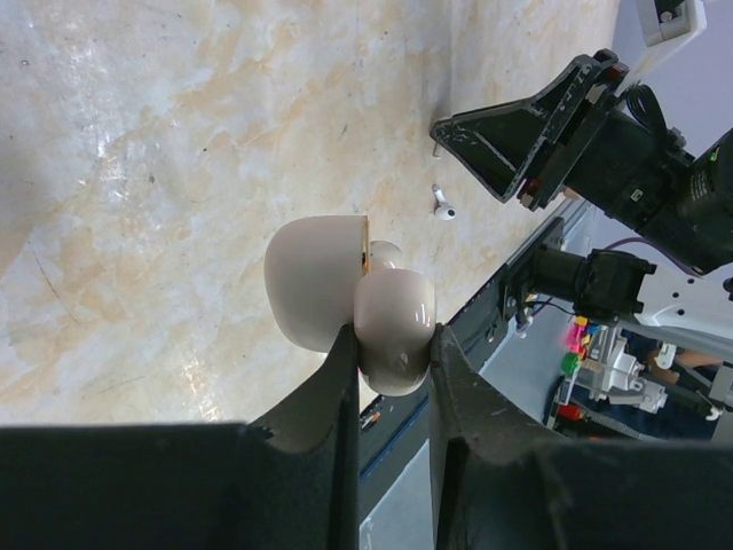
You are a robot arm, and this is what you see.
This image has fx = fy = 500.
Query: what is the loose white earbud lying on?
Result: the marbled tabletop
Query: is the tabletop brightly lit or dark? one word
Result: bright
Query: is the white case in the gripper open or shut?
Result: open
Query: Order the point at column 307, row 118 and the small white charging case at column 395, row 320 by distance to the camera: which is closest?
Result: small white charging case at column 395, row 320
